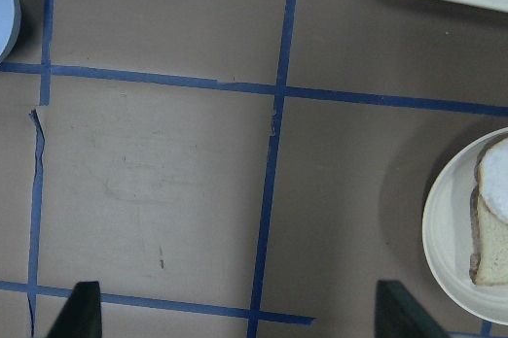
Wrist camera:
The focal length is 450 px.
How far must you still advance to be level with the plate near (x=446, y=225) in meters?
approx. 0.288 m

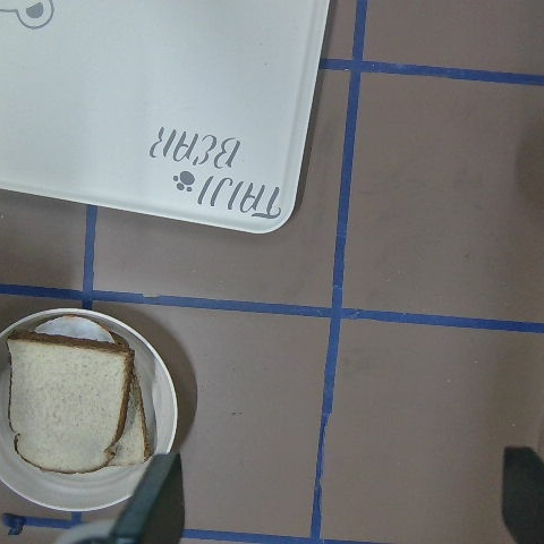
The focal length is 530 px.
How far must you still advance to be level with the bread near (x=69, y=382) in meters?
approx. 0.313 m

